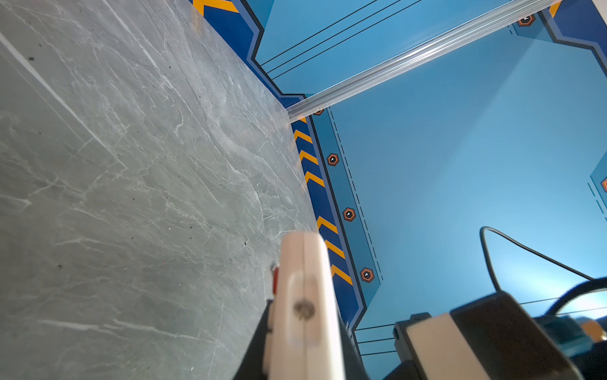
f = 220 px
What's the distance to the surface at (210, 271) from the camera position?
around 26.0 cm
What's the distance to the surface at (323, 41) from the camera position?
around 60.7 cm
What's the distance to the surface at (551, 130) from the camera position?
around 63.8 cm
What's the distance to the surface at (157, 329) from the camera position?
around 18.9 cm
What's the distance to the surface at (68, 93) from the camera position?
around 17.2 cm
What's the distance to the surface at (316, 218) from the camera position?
around 83.5 cm
